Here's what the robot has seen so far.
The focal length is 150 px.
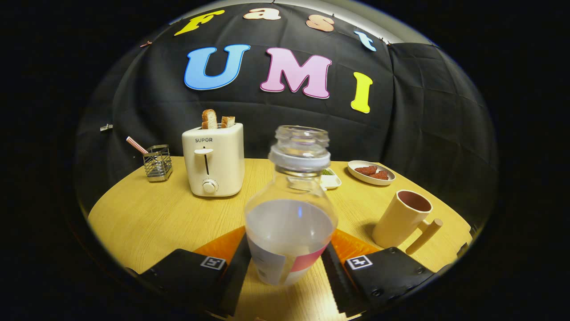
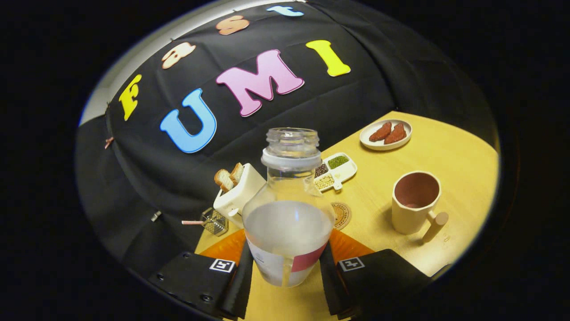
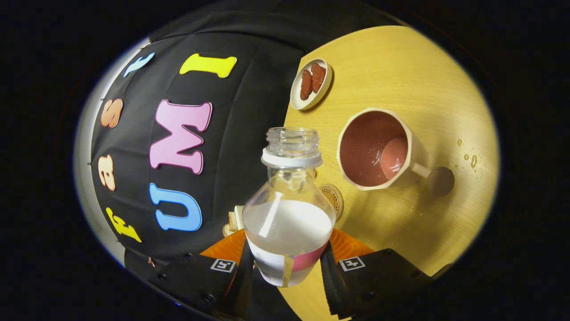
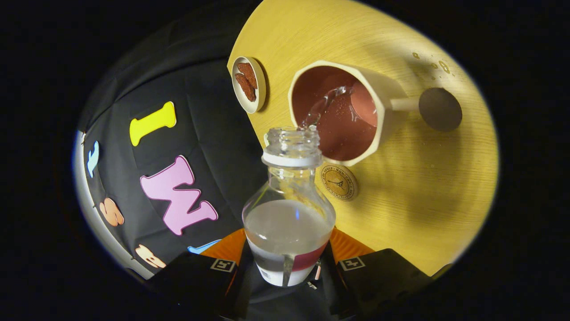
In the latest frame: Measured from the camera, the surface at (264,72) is 0.282 m away.
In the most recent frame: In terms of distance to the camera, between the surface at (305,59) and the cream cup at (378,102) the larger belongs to the surface at (305,59).
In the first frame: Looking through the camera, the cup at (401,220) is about 0.146 m away.
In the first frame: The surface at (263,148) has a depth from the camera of 0.655 m.
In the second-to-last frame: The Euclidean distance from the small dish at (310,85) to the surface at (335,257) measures 0.479 m.
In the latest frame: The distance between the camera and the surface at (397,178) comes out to 0.164 m.
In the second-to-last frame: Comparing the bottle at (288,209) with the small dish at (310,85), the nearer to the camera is the bottle.
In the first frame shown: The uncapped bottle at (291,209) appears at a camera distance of 0.080 m.
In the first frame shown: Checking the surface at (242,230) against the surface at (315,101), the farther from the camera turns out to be the surface at (315,101).
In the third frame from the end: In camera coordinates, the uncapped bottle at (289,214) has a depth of 0.082 m.
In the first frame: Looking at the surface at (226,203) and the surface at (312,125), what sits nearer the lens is the surface at (226,203).
